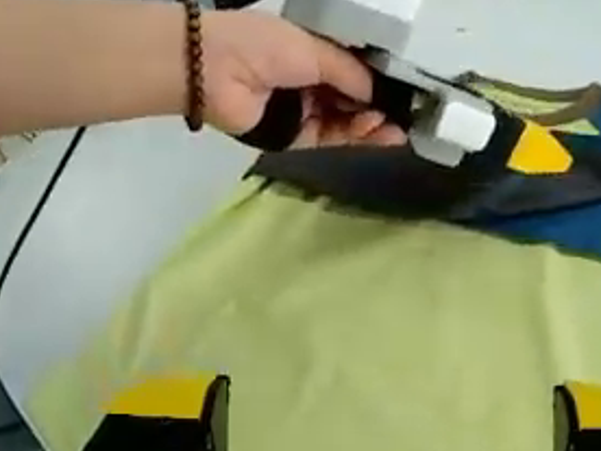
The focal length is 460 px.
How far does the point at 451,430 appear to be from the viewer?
0.183 meters

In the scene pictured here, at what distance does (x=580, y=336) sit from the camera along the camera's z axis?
0.634 ft

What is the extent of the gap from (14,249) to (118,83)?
29.6cm

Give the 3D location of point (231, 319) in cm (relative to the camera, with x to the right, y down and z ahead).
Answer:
(-4.1, 5.5, 26.5)

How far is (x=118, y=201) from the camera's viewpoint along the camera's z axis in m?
0.400

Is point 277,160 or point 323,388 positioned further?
point 277,160

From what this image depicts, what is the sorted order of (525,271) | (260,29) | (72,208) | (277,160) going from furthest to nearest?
(72,208) > (277,160) > (525,271) > (260,29)

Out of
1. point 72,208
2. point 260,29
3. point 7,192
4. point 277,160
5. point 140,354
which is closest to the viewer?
point 260,29

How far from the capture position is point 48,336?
291 millimetres

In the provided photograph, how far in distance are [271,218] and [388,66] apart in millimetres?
145

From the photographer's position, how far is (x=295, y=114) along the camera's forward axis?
0.249m

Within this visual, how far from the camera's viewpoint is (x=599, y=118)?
0.304m

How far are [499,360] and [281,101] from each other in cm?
17.3

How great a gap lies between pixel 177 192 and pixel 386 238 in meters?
0.191

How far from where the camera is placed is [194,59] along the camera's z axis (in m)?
0.197

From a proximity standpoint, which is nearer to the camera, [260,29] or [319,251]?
[260,29]

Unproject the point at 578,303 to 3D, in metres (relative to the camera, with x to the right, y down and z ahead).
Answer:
(0.142, 0.045, 0.206)

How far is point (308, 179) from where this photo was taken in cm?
33.4

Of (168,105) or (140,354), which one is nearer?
(168,105)

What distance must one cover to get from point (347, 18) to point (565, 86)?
0.924ft

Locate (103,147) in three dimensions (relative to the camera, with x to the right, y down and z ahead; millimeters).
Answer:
(-233, -84, 498)

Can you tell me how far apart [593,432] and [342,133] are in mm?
200

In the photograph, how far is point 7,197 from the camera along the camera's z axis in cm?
48.0
